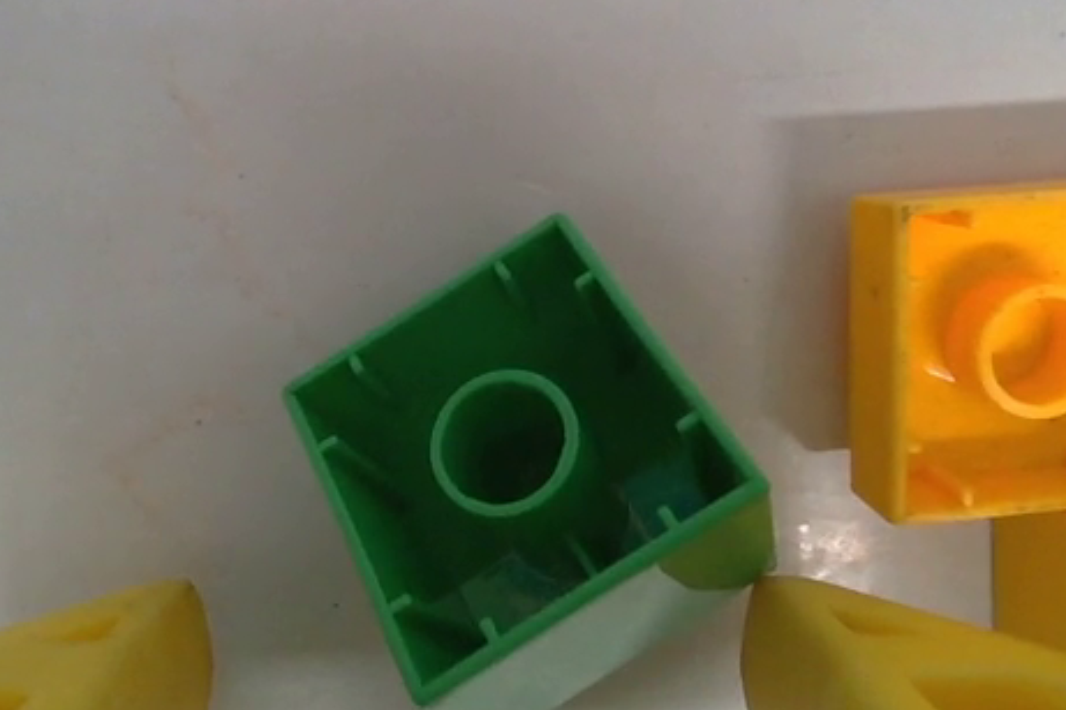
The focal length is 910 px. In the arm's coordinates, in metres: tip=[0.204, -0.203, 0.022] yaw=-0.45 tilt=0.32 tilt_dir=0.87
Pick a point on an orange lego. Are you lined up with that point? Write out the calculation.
Orange lego: at (1020, 317)
Where the gripper would land: (474, 626)
Gap right in the image: about 0.055 m
Gap up in the image: about 0.032 m
Image right, in the arm's axes = (cos(yaw), sin(yaw)) = (cos(-0.45), sin(-0.45)) = (0.900, -0.435)
Image up, in the arm's axes = (-sin(yaw), cos(yaw)) = (0.435, 0.900)
Move = gap right * image right + gap up * image up = 0.055 * (0.900, -0.435) + 0.032 * (0.435, 0.900) = (0.063, 0.005) m
Target = tip + move = (0.204, -0.203) + (0.063, 0.005) = (0.267, -0.198) m
Distance to move = sqrt(0.063^2 + 0.005^2) = 0.063 m
Lined up (within 0.02 m)? 0.063 >= 0.02, so no
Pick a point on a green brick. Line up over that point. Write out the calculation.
Green brick: at (546, 507)
Where the gripper would land: (474, 626)
Gap right in the image: about 0.006 m
Gap up in the image: about 0.018 m
Image right, in the arm's axes = (cos(yaw), sin(yaw)) = (cos(-0.45), sin(-0.45)) = (0.900, -0.435)
Image up, in the arm's axes = (-sin(yaw), cos(yaw)) = (0.435, 0.900)
Move = gap right * image right + gap up * image up = 0.006 * (0.900, -0.435) + 0.018 * (0.435, 0.900) = (0.013, 0.014) m
Target = tip + move = (0.204, -0.203) + (0.013, 0.014) = (0.217, -0.189) m
Distance to move = sqrt(0.013^2 + 0.014^2) = 0.019 m
Lined up already (within 0.02 m)? 0.019 < 0.02, so yes
